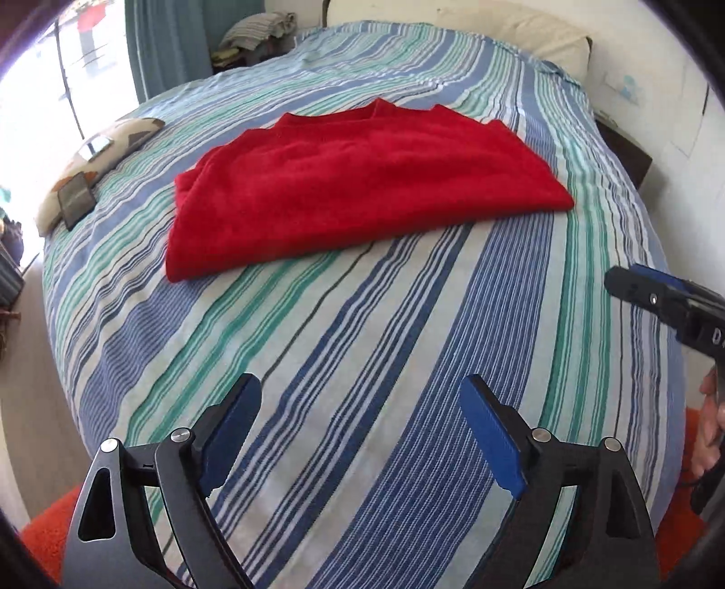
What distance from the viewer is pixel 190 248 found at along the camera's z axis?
0.166 m

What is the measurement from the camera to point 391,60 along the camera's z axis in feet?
2.804

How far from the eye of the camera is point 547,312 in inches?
6.08

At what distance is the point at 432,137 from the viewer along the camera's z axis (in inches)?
10.76

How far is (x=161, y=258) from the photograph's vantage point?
19.3 centimetres

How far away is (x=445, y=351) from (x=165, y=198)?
320mm

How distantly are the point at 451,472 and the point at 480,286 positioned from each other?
115 millimetres

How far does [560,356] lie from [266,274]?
197 millimetres

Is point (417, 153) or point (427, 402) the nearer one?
point (427, 402)

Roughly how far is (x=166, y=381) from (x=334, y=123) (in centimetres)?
33.2

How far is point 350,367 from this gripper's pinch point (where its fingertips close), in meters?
0.013

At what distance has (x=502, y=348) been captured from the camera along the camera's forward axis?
0.144 meters

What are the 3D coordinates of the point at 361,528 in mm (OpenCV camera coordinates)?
(1, 102, 95)

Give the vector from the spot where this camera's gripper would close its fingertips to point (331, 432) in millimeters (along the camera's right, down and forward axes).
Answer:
(-13, 29, -7)

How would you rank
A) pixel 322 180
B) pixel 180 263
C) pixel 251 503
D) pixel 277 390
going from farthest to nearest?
pixel 322 180 → pixel 180 263 → pixel 277 390 → pixel 251 503

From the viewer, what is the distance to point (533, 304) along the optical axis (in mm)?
159

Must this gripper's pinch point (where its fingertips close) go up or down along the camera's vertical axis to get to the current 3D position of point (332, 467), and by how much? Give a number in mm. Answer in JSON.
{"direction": "down", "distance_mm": 43}

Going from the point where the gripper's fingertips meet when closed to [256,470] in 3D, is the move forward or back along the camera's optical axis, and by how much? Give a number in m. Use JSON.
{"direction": "back", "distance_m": 0.019}

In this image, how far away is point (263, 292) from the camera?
0.172 meters

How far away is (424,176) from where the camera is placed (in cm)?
21.3

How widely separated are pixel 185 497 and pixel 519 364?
16.2 cm

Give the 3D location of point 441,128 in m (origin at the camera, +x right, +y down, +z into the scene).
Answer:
(0.104, -0.218, 0.295)

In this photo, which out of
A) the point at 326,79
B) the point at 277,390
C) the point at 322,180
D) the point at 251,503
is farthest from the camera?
the point at 326,79

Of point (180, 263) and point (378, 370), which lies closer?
point (378, 370)

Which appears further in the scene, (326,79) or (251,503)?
(326,79)

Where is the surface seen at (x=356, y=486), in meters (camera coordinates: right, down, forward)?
(-0.001, 0.085, 0.107)

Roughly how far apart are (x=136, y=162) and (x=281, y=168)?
1.276ft
